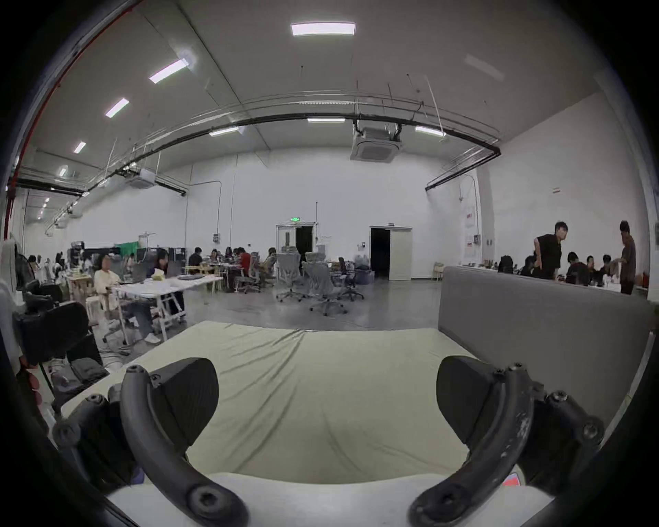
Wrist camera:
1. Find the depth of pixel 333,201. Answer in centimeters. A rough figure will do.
710 centimeters
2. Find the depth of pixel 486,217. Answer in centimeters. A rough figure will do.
576 centimeters
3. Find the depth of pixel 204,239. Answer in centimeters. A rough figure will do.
711 centimeters
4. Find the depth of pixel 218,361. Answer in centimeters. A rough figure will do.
87 centimeters
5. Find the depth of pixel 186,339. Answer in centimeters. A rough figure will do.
105 centimeters
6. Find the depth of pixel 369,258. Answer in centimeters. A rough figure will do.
726 centimeters
